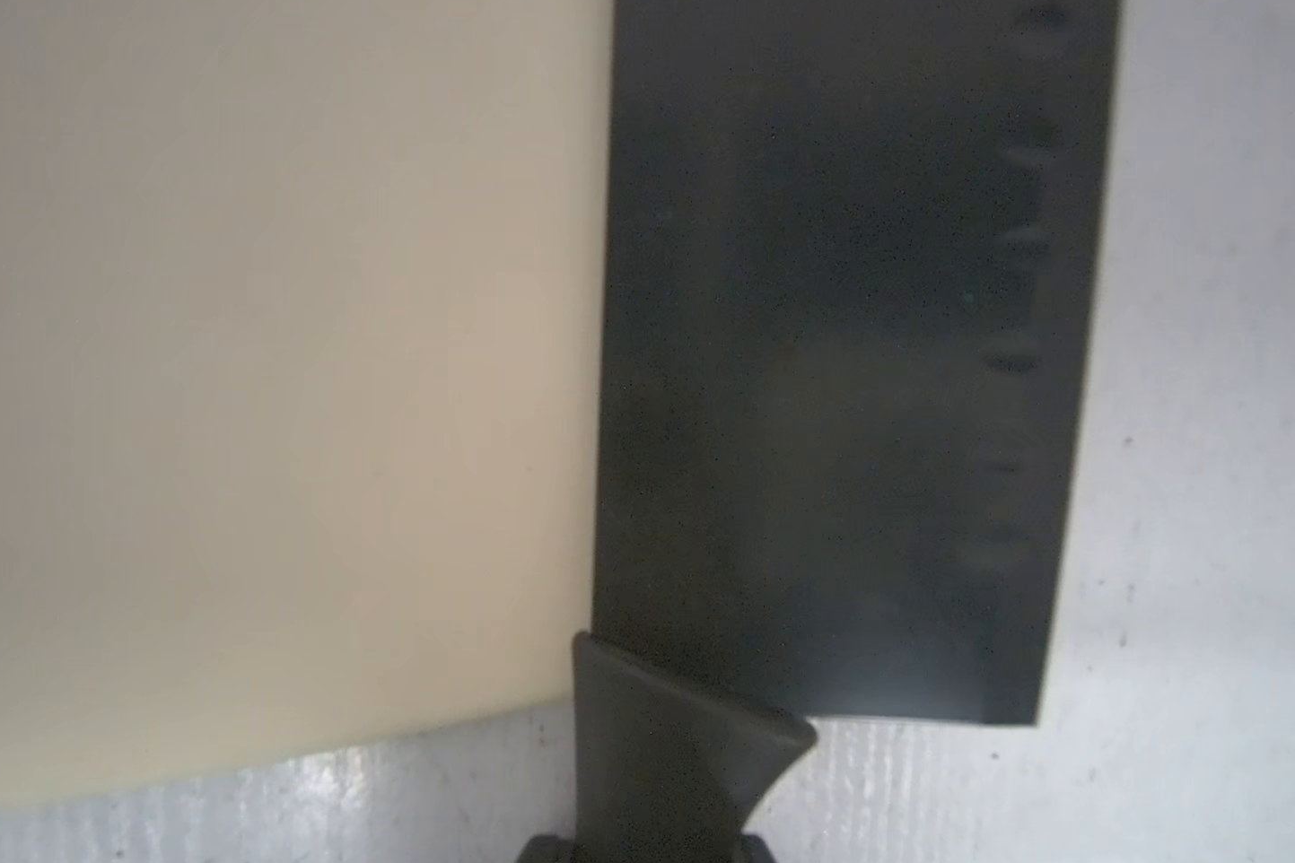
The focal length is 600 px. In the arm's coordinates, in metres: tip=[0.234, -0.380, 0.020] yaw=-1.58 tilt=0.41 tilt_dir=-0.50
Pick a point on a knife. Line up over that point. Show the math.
Knife: at (846, 322)
Where the gripper would land: (579, 817)
Gap right in the image ≈ 0.039 m
Gap up in the image ≈ 0.071 m
Image right, in the arm's axes = (cos(yaw), sin(yaw)) = (cos(-1.58), sin(-1.58)) = (-0.009, -1.000)
Image up, in the arm's axes = (-sin(yaw), cos(yaw)) = (1.000, -0.009)
Move = gap right * image right + gap up * image up = 0.039 * (-0.009, -1.000) + 0.071 * (1.000, -0.009) = (0.071, -0.040) m
Goal = tip + move = (0.234, -0.380) + (0.071, -0.040) = (0.305, -0.420) m
Length of the move = sqrt(0.071^2 + (-0.040)^2) = 0.081 m
Lined up before moving (within 0.02 m)? 0.081 >= 0.02, so no
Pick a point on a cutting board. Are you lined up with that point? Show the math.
Cutting board: at (122, 352)
Where the gripper would land: (579, 817)
Gap right in the image ≈ -0.059 m
Gap up in the image ≈ 0.067 m
Image right, in the arm's axes = (cos(yaw), sin(yaw)) = (cos(-1.58), sin(-1.58)) = (-0.009, -1.000)
Image up, in the arm's axes = (-sin(yaw), cos(yaw)) = (1.000, -0.009)
Move = gap right * image right + gap up * image up = -0.059 * (-0.009, -1.000) + 0.067 * (1.000, -0.009) = (0.068, 0.058) m
Goal = tip + move = (0.234, -0.380) + (0.068, 0.058) = (0.302, -0.322) m
Length of the move = sqrt(0.068^2 + 0.058^2) = 0.089 m
Lined up (within 0.02 m)? 0.089 >= 0.02, so no
